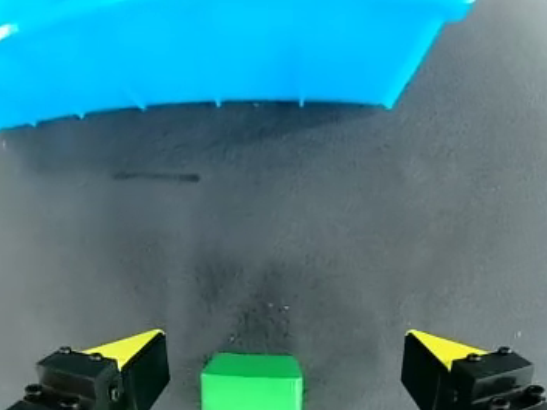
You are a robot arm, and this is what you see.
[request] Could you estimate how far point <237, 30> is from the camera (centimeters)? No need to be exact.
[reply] 9 cm.
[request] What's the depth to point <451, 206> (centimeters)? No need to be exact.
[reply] 12 cm.
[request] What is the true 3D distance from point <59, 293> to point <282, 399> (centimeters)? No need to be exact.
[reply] 10 cm.
